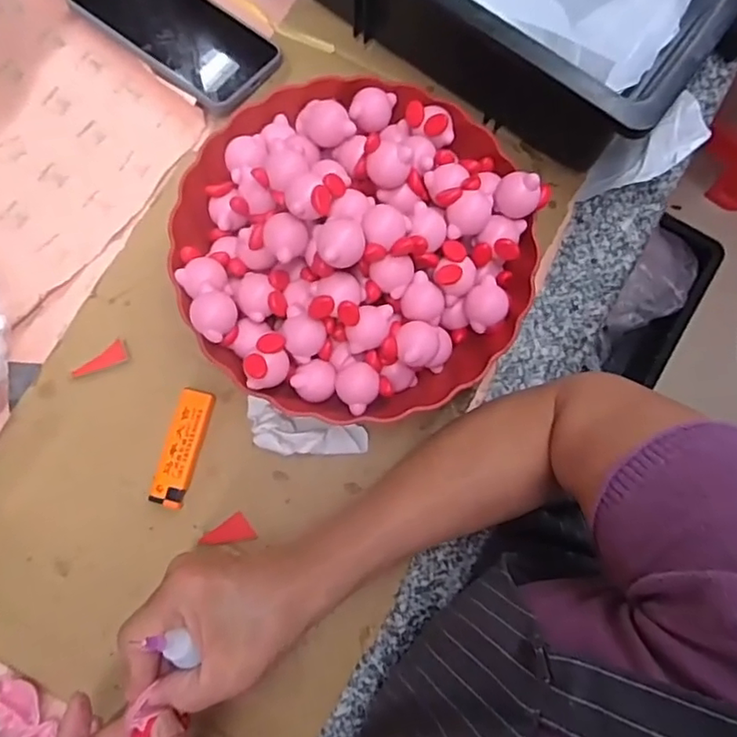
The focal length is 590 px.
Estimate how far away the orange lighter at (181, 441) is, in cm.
40.8
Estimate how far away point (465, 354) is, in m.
0.355
